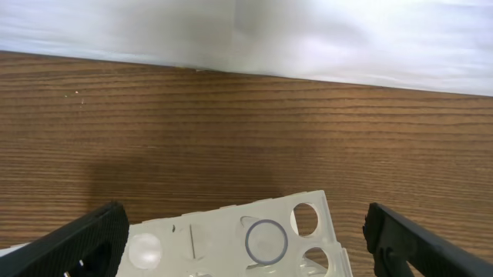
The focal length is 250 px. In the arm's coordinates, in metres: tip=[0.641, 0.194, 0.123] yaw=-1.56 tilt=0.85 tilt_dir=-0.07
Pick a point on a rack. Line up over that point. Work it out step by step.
Rack: at (231, 245)
Where the gripper would land: (239, 222)
Error right in the picture ≈ -0.004 m
Error up in the picture ≈ -0.012 m
Picture right, in the arm's axes = (cos(yaw), sin(yaw)) = (cos(-1.56), sin(-1.56)) = (0.011, -1.000)
Picture up, in the arm's axes = (-sin(yaw), cos(yaw)) = (1.000, 0.011)
Move = error right × picture right + error up × picture up = -0.004 × (0.011, -1.000) + (-0.012) × (1.000, 0.011) = (-0.012, 0.004) m
Goal = tip + move = (0.641, 0.194) + (-0.012, 0.004) = (0.629, 0.198) m
Length of the move = √((-0.012)² + 0.004²) = 0.013 m
Already lined up (within 0.02 m)? 0.013 < 0.02, so yes
